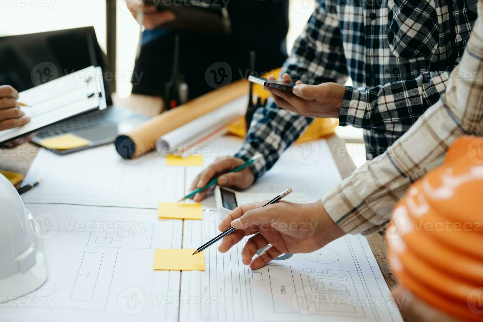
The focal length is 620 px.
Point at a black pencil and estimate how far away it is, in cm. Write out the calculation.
Position in the image: (233, 229)
Edges: (193, 254), (291, 189)
Size in pixels = sqrt((291 - 193)**2 + (254 - 189)**2) = 118 px
Real size ~ 16.9 cm
Distance from the camera = focal length * real size / size in pixels = 620 * 16.9 / 118 = 88.8 cm
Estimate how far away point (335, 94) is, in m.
0.969
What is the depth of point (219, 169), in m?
1.072
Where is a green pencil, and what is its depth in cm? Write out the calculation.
Position in the image: (216, 178)
Edges: (178, 201), (261, 155)
Size in pixels = sqrt((261 - 178)**2 + (201 - 155)**2) = 95 px
Real size ~ 16.6 cm
Distance from the camera = focal length * real size / size in pixels = 620 * 16.6 / 95 = 108.3 cm
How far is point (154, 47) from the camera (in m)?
1.438
